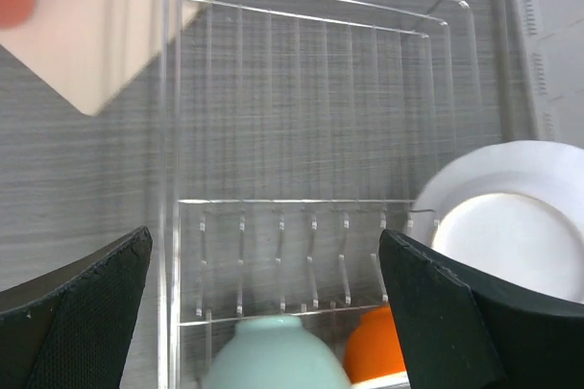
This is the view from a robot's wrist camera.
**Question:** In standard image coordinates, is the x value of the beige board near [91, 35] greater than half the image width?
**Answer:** No

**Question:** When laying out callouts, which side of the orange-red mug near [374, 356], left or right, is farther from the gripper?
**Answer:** Right

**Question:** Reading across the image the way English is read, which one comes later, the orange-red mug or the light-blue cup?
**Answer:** The orange-red mug

